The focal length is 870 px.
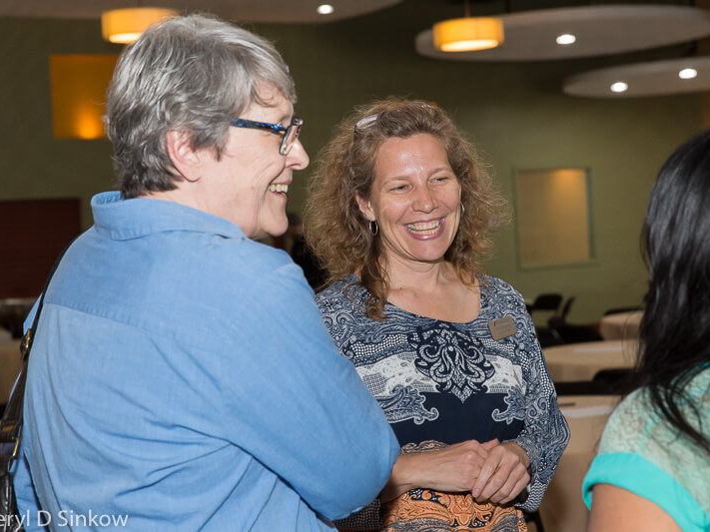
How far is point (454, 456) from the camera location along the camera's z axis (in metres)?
2.02

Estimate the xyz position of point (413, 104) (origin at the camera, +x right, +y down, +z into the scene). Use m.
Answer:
(0.16, -0.45, 2.42)

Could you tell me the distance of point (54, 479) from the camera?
134cm

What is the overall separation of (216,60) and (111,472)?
0.64 meters

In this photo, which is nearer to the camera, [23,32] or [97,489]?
[97,489]

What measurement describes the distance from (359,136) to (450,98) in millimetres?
12125

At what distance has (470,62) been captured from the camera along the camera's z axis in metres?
14.5

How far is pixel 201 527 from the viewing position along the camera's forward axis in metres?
1.26

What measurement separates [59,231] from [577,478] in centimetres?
1051

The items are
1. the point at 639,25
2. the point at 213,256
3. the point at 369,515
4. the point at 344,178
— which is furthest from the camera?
the point at 639,25

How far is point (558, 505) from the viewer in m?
3.39

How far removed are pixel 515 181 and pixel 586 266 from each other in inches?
80.2

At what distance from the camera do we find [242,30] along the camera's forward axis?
4.48ft

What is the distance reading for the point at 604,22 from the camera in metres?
9.18

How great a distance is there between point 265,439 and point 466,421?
3.33 feet

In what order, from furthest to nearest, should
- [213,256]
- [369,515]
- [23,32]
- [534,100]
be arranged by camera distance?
1. [534,100]
2. [23,32]
3. [369,515]
4. [213,256]

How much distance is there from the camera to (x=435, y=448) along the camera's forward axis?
2.11 meters

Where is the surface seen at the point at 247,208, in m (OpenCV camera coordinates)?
(-0.17, -0.09, 1.38)

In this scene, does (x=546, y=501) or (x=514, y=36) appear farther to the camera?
(x=514, y=36)

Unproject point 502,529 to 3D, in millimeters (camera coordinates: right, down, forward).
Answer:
(359, 640, 2106)

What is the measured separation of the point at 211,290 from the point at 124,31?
6.39m

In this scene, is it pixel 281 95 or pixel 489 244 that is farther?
pixel 489 244

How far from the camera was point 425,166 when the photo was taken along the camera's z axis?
7.66 ft
